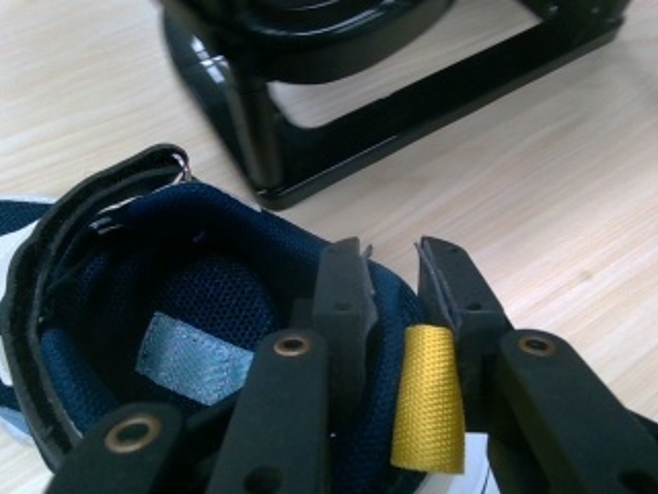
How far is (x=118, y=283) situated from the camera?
16.2 centimetres

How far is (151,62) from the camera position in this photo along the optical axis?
0.273 meters

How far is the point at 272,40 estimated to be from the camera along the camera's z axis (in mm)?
141

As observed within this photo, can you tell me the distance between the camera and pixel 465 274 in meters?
0.093

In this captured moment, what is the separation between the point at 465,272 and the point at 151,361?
125 mm

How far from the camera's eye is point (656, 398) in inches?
7.44

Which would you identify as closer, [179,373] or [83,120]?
[179,373]

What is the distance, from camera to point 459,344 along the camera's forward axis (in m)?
0.080

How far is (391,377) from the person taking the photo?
0.082m

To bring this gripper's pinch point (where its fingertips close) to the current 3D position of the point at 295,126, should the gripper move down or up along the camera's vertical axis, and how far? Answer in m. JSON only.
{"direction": "up", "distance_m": 0.071}

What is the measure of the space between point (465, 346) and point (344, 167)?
0.535ft

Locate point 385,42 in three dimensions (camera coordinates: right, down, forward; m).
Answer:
(0.019, -0.068, 0.148)

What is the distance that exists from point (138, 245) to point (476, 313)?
131mm

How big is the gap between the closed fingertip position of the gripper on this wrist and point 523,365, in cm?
5.0

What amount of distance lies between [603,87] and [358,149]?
0.539ft

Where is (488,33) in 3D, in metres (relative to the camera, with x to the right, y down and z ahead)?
(0.104, -0.139, 0.285)

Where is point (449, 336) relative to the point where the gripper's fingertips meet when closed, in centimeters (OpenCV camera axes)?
(0.8, 1.0, -2.9)

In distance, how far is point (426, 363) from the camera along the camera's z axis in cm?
8.2

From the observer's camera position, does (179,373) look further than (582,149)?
No

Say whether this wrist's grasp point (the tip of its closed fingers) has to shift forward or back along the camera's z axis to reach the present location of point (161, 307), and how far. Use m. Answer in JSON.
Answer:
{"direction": "forward", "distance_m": 0.058}

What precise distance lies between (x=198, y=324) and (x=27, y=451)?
9.0 cm

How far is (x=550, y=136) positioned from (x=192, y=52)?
213 millimetres

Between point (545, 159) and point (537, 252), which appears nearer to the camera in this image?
point (537, 252)

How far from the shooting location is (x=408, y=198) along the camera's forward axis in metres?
0.233

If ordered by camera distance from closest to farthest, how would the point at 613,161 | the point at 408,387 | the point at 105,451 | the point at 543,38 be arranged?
the point at 105,451
the point at 408,387
the point at 613,161
the point at 543,38

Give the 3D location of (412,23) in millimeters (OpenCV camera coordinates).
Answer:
(28, -75, 148)

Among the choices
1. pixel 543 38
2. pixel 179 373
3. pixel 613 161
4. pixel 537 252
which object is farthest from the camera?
pixel 543 38
